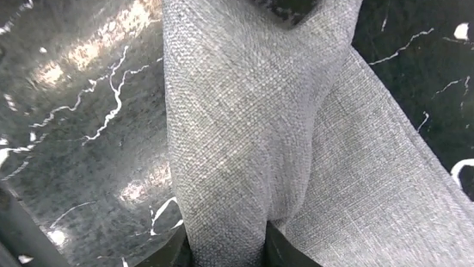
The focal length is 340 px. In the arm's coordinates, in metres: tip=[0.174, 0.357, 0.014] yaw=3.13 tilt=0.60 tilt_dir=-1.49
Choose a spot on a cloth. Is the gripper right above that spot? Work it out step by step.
Cloth: at (288, 136)
Going straight down, the gripper lands at: (230, 227)
Offset right in the image ≈ 0.022 m
Offset up in the image ≈ 0.043 m
Image right, in the arm's axes = (cos(yaw), sin(yaw)) = (cos(3.13), sin(3.13)) = (-1.000, 0.012)
Image up, in the arm's axes = (-sin(yaw), cos(yaw)) = (-0.012, -1.000)
Move = offset right · image right + offset up · image up = 0.022 · (-1.000, 0.012) + 0.043 · (-0.012, -1.000) = (-0.023, -0.043) m
Goal = tip + move = (0.174, 0.357) + (-0.023, -0.043) = (0.151, 0.314) m
Distance to move = √((-0.023)² + (-0.043)²) = 0.049 m
Lined up (within 0.02 m)? 0.049 ≥ 0.02, so no
